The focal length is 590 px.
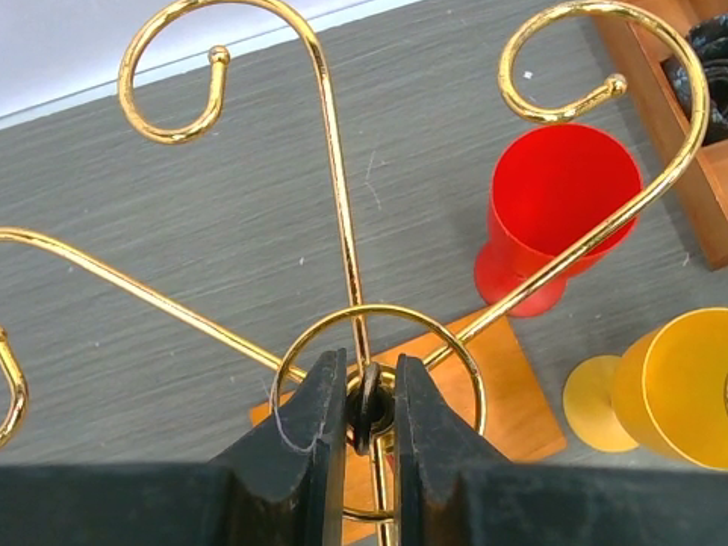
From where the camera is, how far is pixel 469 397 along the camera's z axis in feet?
1.450

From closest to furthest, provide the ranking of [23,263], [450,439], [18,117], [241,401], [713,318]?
1. [450,439]
2. [713,318]
3. [241,401]
4. [23,263]
5. [18,117]

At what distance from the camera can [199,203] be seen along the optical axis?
1.720ft

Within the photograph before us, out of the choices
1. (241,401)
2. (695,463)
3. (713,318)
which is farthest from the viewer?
(241,401)

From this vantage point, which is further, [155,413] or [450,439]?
[155,413]

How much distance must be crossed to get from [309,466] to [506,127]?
1.597 feet

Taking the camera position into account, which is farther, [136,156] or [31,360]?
[136,156]

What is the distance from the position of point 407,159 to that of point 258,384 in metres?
0.230

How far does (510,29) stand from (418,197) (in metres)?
0.185

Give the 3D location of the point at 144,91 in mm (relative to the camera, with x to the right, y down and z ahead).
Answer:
(-204, -168, 559)

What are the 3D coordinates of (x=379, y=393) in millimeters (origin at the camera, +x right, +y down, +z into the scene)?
(4, 29, 140)

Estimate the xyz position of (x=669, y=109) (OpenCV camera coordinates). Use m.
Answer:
(0.242, -0.129, 0.467)

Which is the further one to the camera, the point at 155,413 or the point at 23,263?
the point at 23,263

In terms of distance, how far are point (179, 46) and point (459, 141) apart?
27.6cm

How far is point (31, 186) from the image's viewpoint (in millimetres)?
541

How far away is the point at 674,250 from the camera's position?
1.582 ft

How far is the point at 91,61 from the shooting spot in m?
0.550

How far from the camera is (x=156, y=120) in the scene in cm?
55.0

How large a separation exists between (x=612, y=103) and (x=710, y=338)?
0.263m

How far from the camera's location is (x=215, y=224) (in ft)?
1.698

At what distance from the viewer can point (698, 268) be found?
0.477m

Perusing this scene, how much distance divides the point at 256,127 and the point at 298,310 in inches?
6.85

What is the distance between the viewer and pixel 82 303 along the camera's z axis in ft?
1.664
